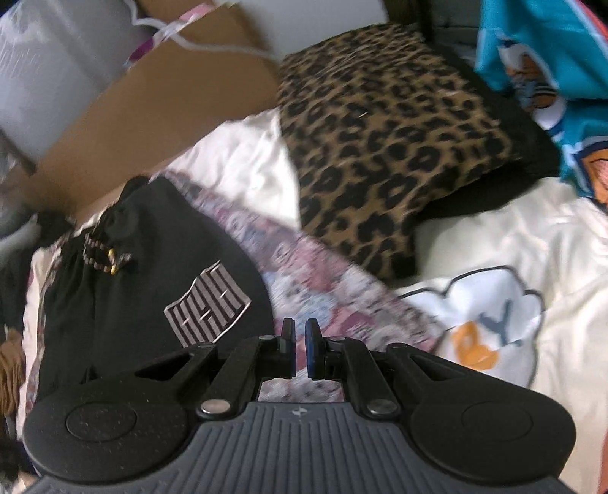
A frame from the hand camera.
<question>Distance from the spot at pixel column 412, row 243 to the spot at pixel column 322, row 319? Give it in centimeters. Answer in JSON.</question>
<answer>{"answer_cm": 8.8}</answer>
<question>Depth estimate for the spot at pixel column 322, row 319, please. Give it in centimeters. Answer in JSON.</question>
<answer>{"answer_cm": 20.9}</answer>
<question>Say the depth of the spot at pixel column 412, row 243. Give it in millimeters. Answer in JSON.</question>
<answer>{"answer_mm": 198}</answer>
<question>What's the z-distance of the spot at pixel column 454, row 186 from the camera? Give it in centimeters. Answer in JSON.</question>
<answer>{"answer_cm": 19.0}</answer>
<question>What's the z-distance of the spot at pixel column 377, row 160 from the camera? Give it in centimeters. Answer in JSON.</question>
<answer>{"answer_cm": 21.1}</answer>
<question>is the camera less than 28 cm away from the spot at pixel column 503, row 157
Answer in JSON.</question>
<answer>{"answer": true}</answer>
